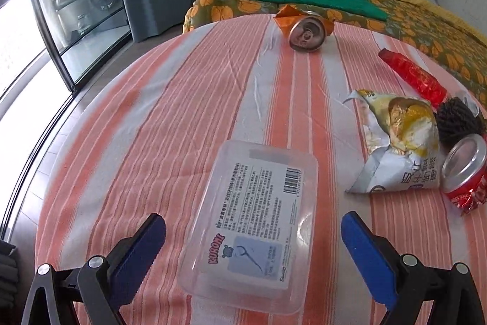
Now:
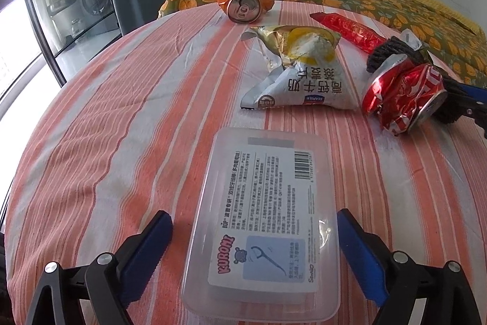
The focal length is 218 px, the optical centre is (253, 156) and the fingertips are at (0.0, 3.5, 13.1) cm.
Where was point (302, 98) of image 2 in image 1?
[408, 186]
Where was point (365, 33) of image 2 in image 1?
[430, 83]
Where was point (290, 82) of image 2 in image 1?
[405, 175]
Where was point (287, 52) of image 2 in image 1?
[402, 137]
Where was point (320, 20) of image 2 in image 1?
[388, 61]
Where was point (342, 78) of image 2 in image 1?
[437, 164]
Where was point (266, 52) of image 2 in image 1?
[373, 124]
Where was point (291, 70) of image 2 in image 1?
[406, 162]
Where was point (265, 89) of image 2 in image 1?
[375, 174]
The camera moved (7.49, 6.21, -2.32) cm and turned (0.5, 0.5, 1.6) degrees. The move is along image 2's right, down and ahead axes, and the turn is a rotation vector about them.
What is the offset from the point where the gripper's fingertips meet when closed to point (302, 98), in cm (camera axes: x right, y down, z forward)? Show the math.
Match in image 1: (408, 186)
Lens distortion: too large to triangulate
Depth by eye ≈ 15.1 cm
Right of the camera ≈ 3.5 cm
Down from the camera ≈ -4.2 cm
Offset = (right, down, depth) - fingertips = (3.5, -4.2, 15.1) - (0.0, 3.5, 13.1) = (3.5, -7.7, 2.0) cm
Between the fingers? no
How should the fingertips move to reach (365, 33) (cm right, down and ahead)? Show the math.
Match in image 1: (430, 83)
Lens distortion: too large to triangulate
Depth by eye ≈ 22.3 cm
Right of the camera ≈ 14.6 cm
Down from the camera ≈ -16.0 cm
Offset = (right, down, depth) - fingertips = (14.6, -16.0, 22.3) - (0.0, 3.5, 13.1) = (14.6, -19.5, 9.2) cm
Between the fingers? no
